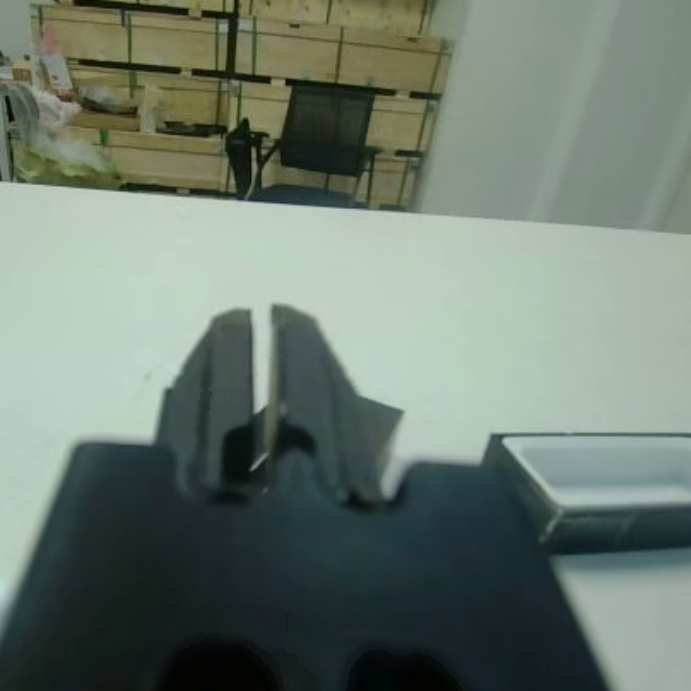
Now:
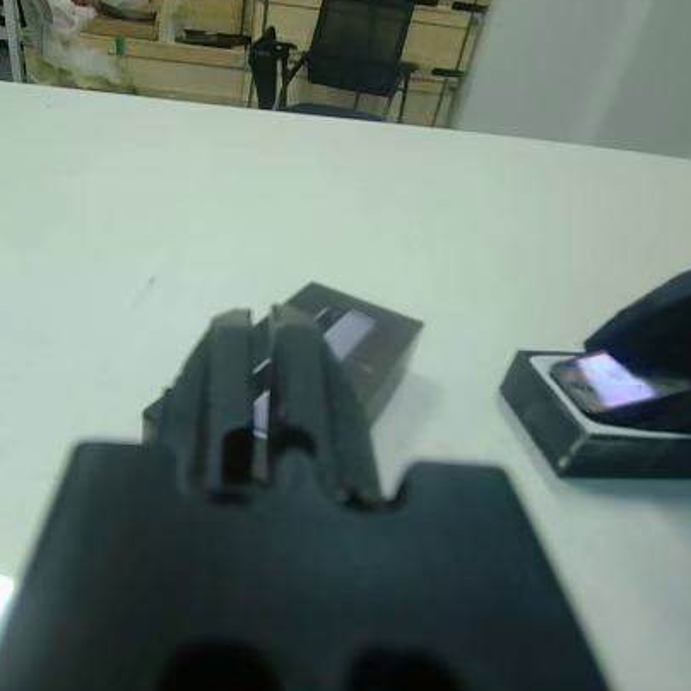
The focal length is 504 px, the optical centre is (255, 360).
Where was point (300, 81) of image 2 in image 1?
[273, 164]
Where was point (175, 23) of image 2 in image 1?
[155, 115]
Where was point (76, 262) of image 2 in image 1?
[73, 358]
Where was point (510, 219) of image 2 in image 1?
[475, 298]
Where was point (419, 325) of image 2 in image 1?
[401, 413]
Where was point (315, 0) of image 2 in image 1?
[284, 94]
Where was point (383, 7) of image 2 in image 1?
[347, 98]
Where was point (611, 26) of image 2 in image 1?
[555, 108]
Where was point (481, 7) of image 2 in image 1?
[435, 95]
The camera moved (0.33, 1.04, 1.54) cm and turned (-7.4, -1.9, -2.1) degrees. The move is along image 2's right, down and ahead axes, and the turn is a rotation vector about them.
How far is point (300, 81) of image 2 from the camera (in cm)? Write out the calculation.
Match in image 1: (273, 164)
Lens distortion: small
Without the rotation = (273, 164) rotated by (7.4, 1.9, 2.1) degrees = (300, 85)
Disparity in y = 85 - 81 = 4 px, too small to triangulate
Depth by eye ≈ 238.4 cm
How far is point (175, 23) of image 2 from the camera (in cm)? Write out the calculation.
Match in image 1: (155, 115)
Lens distortion: small
Without the rotation = (155, 115) rotated by (7.4, 1.9, 2.1) degrees = (176, 27)
Disparity in y = 27 - 23 = 4 px, too small to triangulate
Depth by eye ≈ 245.5 cm
